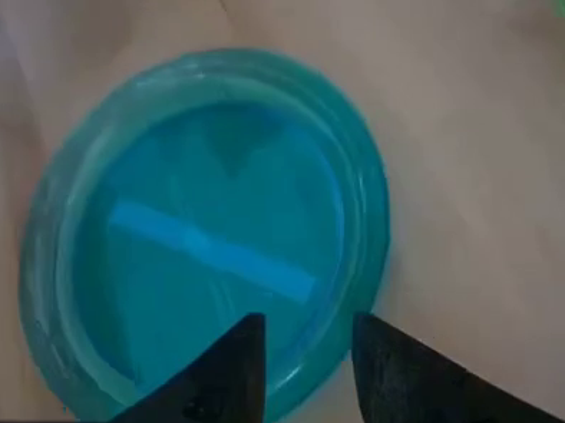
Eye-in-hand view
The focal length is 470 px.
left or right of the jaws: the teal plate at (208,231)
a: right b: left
b
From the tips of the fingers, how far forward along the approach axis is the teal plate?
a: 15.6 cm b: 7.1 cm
b
